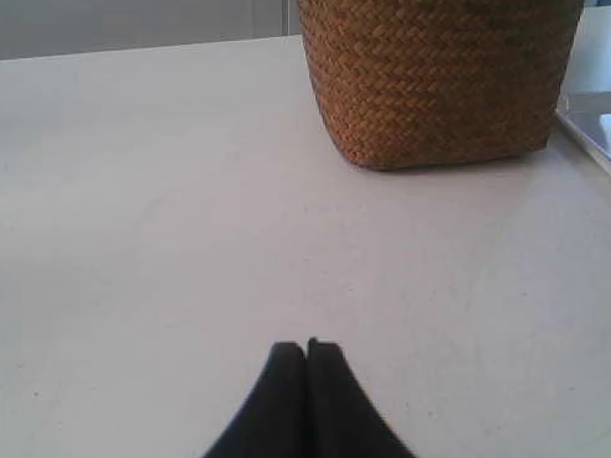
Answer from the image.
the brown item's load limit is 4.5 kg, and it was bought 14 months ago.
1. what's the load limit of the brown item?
its load limit is 4.5 kg.
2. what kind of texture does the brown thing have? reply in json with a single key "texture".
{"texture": "woven"}
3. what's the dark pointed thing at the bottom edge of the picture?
it looks like the tip of the gripper holding the camera.
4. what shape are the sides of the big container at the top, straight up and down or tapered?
its sides are tapered, getting narrower toward the bottom.
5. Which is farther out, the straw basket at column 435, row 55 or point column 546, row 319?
the straw basket at column 435, row 55
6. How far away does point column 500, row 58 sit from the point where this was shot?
approximately 40.3 centimetres
